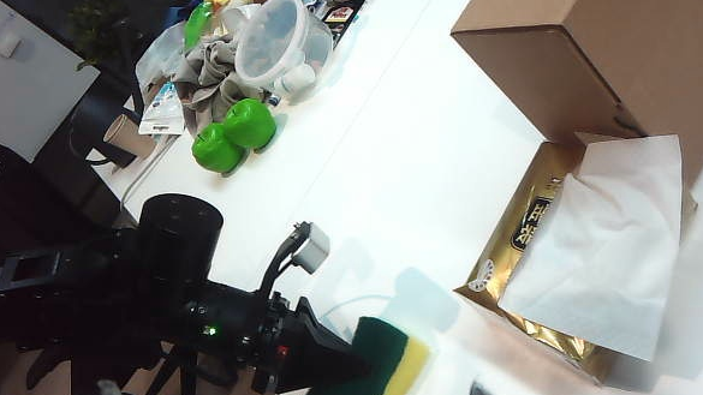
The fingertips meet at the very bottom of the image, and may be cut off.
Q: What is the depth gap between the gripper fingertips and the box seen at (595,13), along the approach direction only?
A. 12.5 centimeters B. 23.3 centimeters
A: B. 23.3 centimeters
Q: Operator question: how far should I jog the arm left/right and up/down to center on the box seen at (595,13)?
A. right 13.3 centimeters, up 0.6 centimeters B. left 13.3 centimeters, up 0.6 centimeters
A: A. right 13.3 centimeters, up 0.6 centimeters
